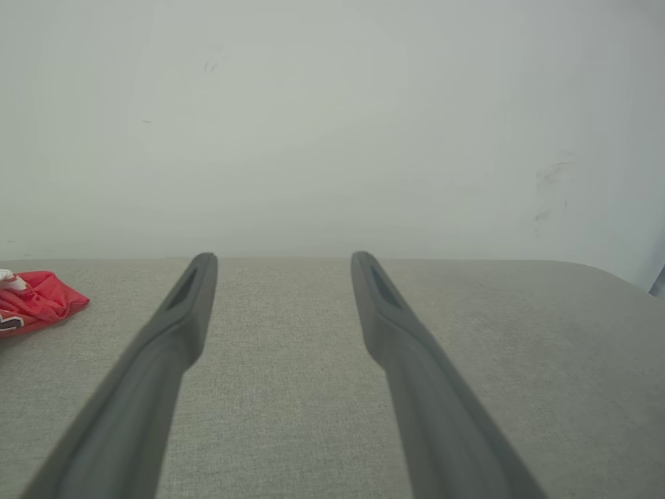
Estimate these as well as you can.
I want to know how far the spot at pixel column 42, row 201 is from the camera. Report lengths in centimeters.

Roughly 53.5 centimeters from the viewpoint.

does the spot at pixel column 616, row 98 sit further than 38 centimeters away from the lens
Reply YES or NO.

YES

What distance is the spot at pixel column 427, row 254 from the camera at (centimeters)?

78.7 centimeters or so.

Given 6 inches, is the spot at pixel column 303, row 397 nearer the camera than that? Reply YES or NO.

NO

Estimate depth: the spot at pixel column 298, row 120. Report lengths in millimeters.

Approximately 589 millimeters.

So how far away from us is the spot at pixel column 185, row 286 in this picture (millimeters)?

87 millimeters.

